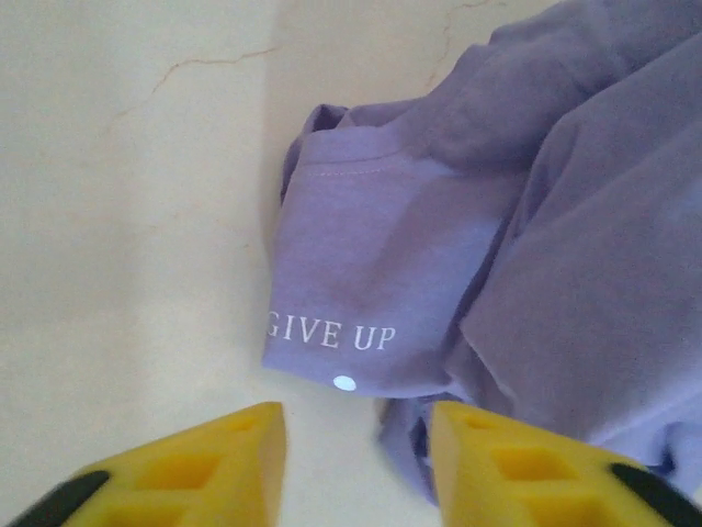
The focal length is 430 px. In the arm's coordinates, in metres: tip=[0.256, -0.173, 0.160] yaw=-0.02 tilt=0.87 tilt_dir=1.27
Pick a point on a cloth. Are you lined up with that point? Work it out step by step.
Cloth: at (488, 240)
Where the gripper would land if it went straight down: (270, 428)
Gap right in the picture ≈ 0.082 m
Gap up in the picture ≈ 0.079 m
Picture right, in the arm's axes = (cos(yaw), sin(yaw)) = (cos(-0.02), sin(-0.02)) = (1.000, -0.020)
Picture up, in the arm's axes = (-sin(yaw), cos(yaw)) = (0.020, 1.000)
Move = gap right × picture right + gap up × picture up = 0.082 × (1.000, -0.020) + 0.079 × (0.020, 1.000) = (0.084, 0.077) m
Goal = tip + move = (0.256, -0.173) + (0.084, 0.077) = (0.340, -0.096) m
Length of the move = √(0.084² + 0.077²) = 0.114 m
Lined up (within 0.02 m)? 0.114 ≥ 0.02, so no
